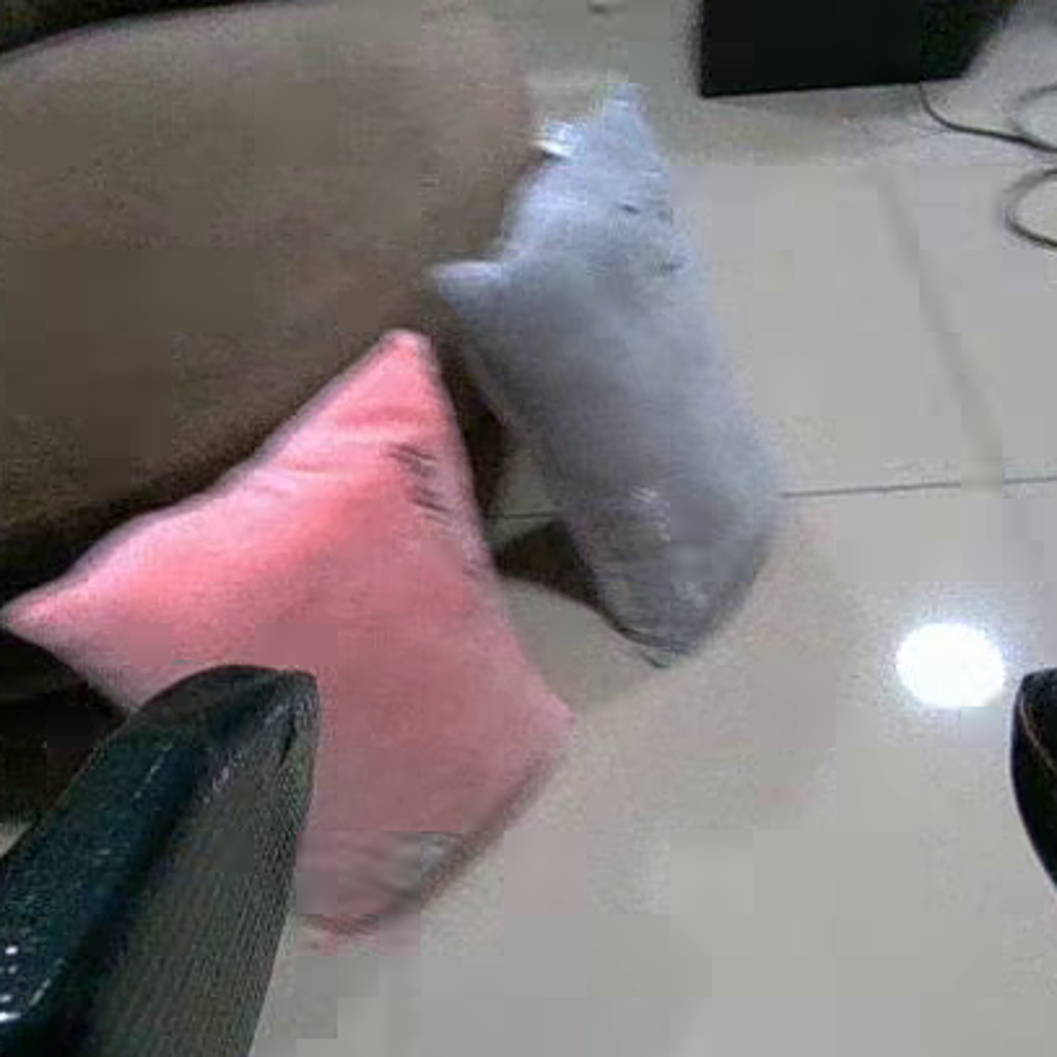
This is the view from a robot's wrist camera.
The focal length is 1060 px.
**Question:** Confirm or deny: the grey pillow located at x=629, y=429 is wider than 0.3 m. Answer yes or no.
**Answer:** No

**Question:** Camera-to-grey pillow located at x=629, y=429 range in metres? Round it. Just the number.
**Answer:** 0.81

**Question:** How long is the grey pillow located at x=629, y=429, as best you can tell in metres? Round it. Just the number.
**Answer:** 0.40

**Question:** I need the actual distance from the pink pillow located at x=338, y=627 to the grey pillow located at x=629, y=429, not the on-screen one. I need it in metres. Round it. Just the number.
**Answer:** 0.30

